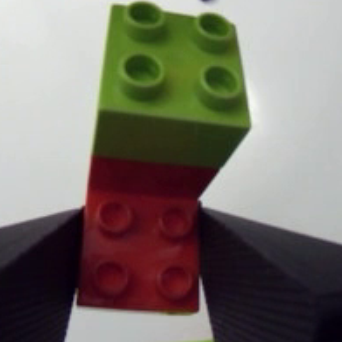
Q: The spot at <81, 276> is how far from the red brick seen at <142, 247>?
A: about 0.017 meters
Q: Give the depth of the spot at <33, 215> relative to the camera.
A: about 0.286 meters
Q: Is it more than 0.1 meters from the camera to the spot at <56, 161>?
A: yes
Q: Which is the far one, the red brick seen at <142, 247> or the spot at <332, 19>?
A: the spot at <332, 19>
